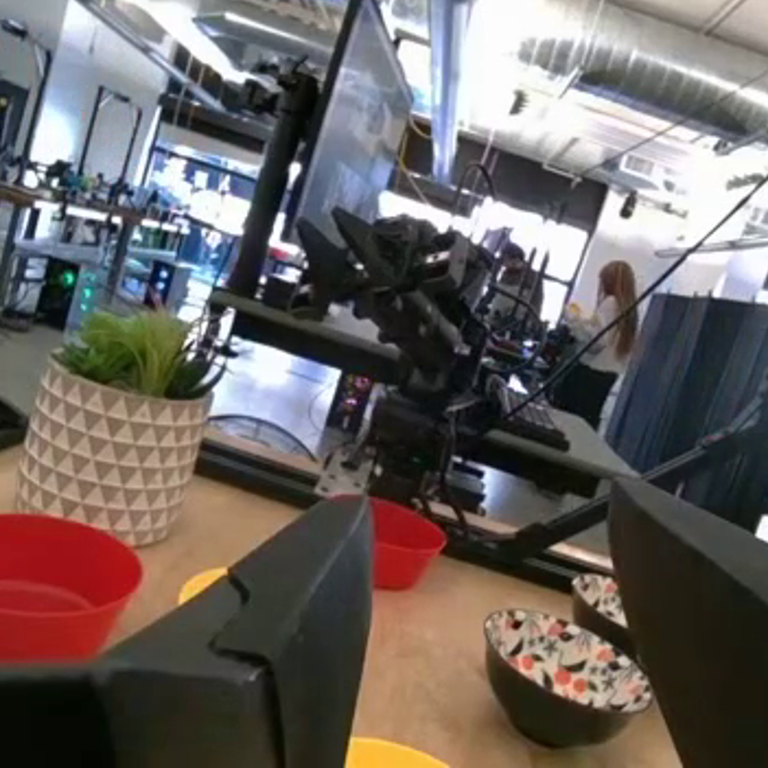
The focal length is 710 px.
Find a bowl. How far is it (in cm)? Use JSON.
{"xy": [576, 703], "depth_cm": 44.3}
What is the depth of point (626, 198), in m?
5.485
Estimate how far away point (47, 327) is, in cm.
481.3
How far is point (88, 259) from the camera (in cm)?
472.2
